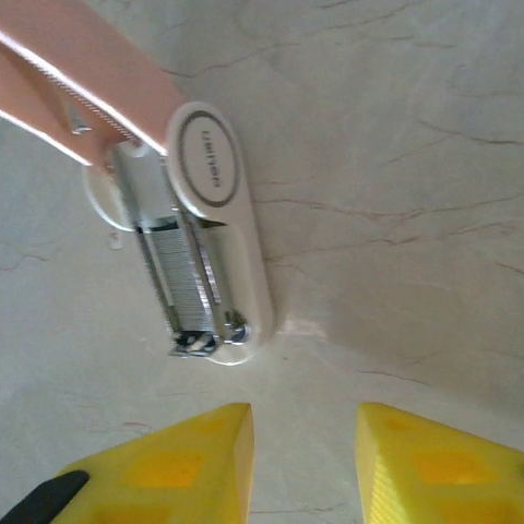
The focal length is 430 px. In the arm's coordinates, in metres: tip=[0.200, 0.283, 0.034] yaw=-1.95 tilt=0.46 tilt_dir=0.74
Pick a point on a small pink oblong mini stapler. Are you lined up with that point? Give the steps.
Small pink oblong mini stapler: at (42, 62)
Where the gripper would land: (337, 374)
Offset right in the image ≈ -0.032 m
Offset up in the image ≈ 0.071 m
Image right, in the arm's axes = (cos(yaw), sin(yaw)) = (cos(-1.95), sin(-1.95)) = (-0.370, -0.929)
Image up, in the arm's axes = (-sin(yaw), cos(yaw)) = (0.929, -0.370)
Move = offset right × image right + offset up × image up = -0.032 × (-0.370, -0.929) + 0.071 × (0.929, -0.370) = (0.078, 0.003) m
Target = tip + move = (0.200, 0.283) + (0.078, 0.003) = (0.278, 0.286) m
Distance to move = √(0.078² + 0.003²) = 0.078 m
Lined up (within 0.02 m)? 0.078 ≥ 0.02, so no
